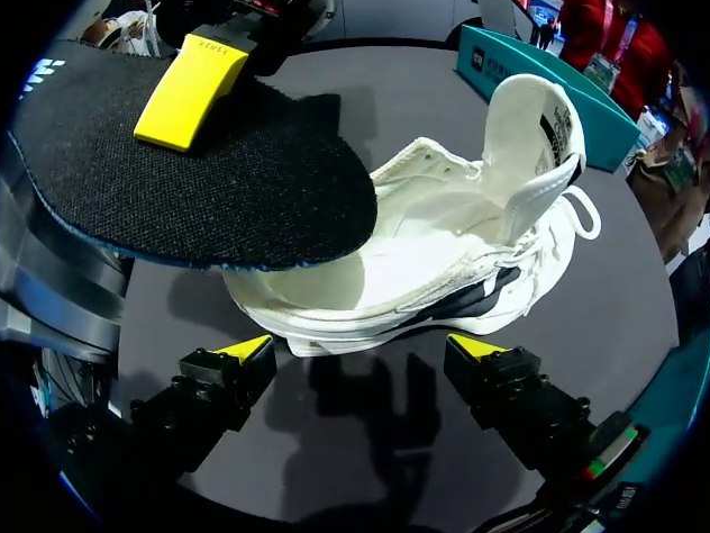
Input: What's the depth of the tongue at pixel (535, 131) in this frame?
A) 7.1 cm B) 30.4 cm C) 3.4 cm D) 14.7 cm
Output: A)
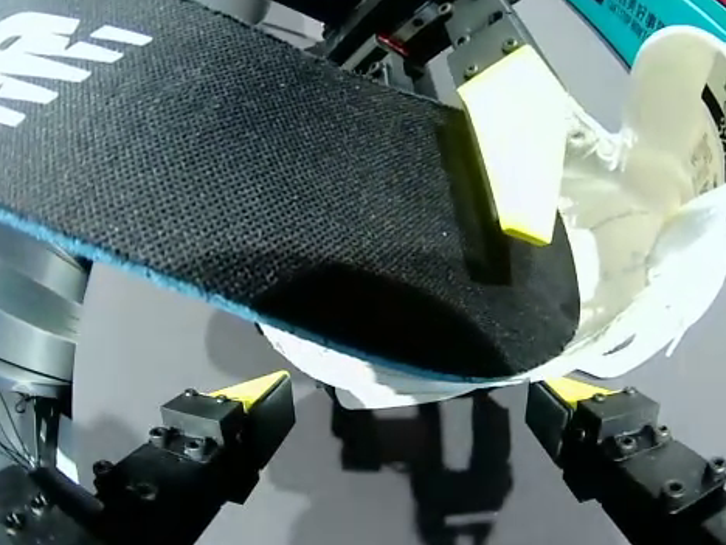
Input: What's the depth of the insole at pixel (217, 166) in this frame?
A) 1.9 cm B) 4.0 cm
Output: B)
